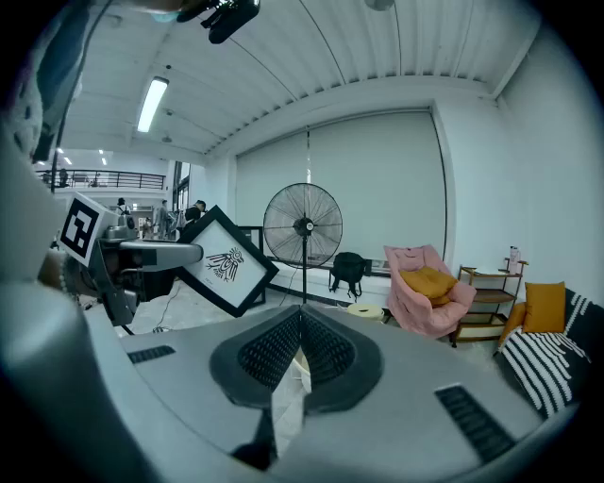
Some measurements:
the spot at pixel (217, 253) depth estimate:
0.2 m
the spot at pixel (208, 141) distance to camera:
2.5 m
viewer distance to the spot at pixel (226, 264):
0.2 m
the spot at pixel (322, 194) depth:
1.3 m
